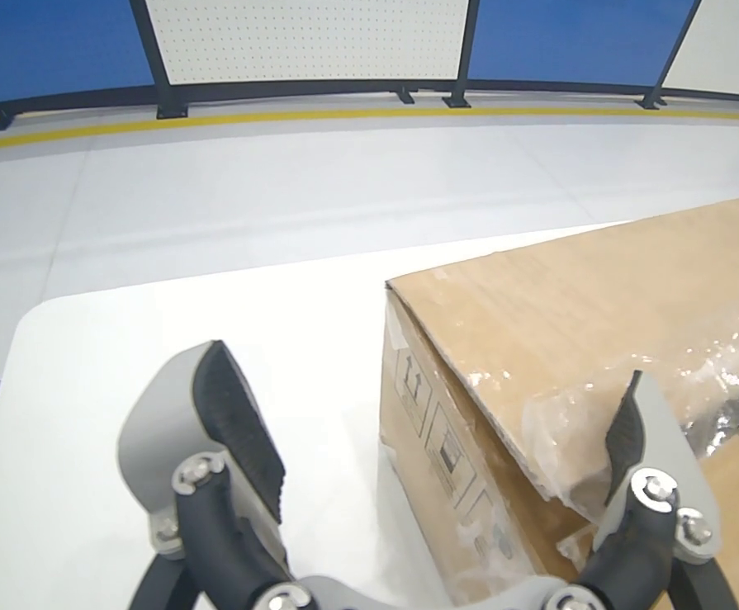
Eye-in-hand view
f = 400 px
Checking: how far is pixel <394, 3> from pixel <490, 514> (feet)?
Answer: ~7.7 ft
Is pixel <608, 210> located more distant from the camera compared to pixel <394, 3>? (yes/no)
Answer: no
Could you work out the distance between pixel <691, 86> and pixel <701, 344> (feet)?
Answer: ~11.8 ft
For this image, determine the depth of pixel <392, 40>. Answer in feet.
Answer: ~6.8 ft
